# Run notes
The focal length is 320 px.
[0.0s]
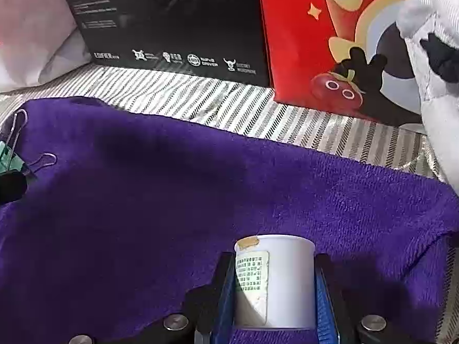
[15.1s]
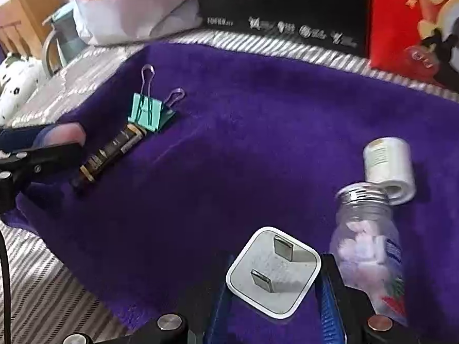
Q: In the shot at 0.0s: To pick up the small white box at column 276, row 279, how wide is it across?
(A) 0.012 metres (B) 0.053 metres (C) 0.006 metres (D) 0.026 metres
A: (D)
